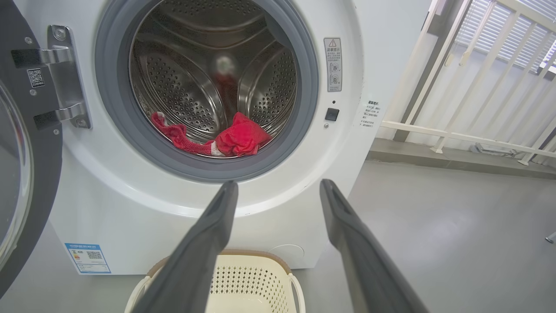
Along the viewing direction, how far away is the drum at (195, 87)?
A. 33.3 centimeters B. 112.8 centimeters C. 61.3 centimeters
C. 61.3 centimeters
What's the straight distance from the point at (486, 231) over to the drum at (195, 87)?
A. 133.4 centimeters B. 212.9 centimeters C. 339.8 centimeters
A. 133.4 centimeters
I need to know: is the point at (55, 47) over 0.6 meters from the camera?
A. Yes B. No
B. No
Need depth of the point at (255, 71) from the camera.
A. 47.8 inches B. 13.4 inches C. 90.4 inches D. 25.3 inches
D. 25.3 inches
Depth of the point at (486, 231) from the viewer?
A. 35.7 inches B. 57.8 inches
A. 35.7 inches
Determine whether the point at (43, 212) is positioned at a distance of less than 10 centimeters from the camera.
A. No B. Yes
A. No
